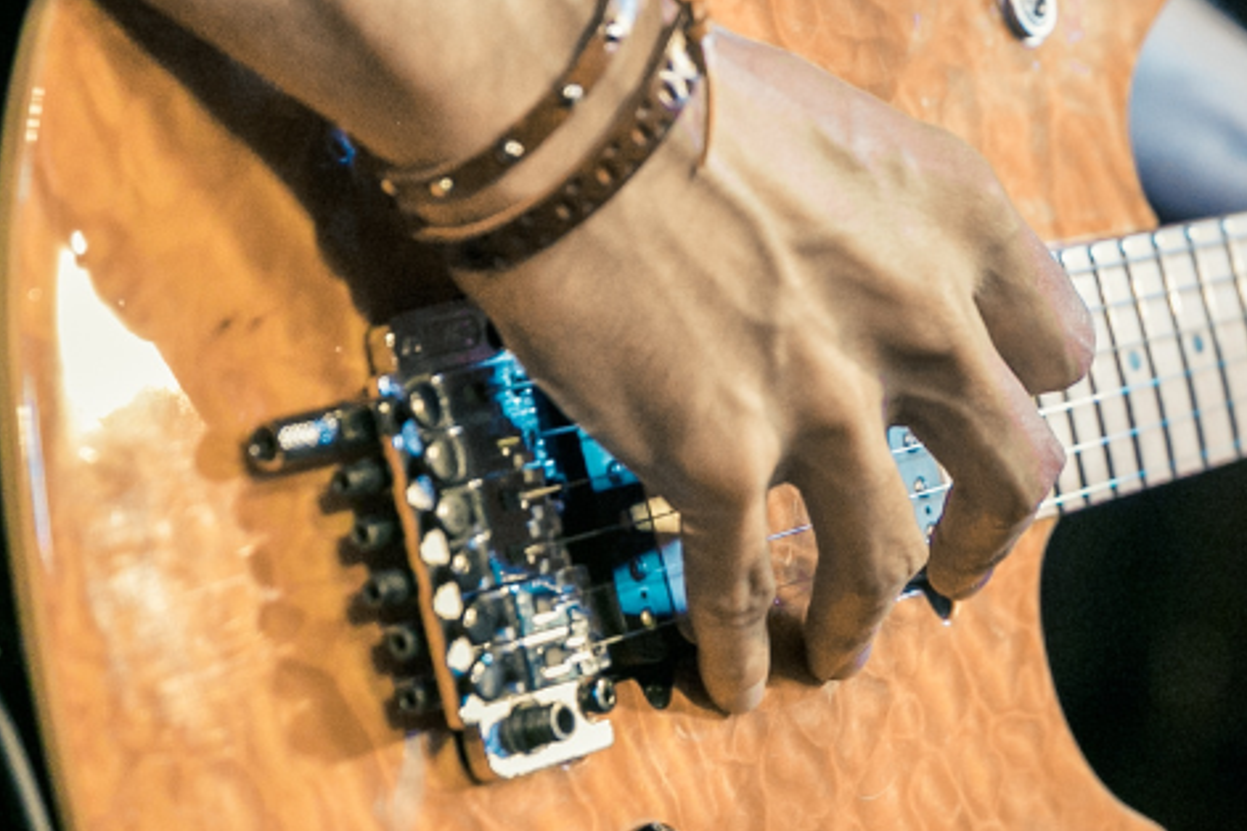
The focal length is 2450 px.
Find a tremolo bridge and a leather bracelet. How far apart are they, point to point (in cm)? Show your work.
Tremolo bridge: at (488, 546), depth: about 52.1 cm
Leather bracelet: at (557, 96), depth: about 48.5 cm
Difference in the image plane: about 9.2 cm
Depth difference = 52.1 - 48.5 = 3.6 cm
Total distance = sqrt(difference in the image plane^2 + depth difference^2) = sqrt(9.2^2 + 3.6^2) = 9.9 cm
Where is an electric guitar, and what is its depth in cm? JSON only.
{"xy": [485, 599], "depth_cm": 51.6}
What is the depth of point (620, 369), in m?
0.503
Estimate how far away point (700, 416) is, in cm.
50.8
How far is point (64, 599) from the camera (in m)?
0.444
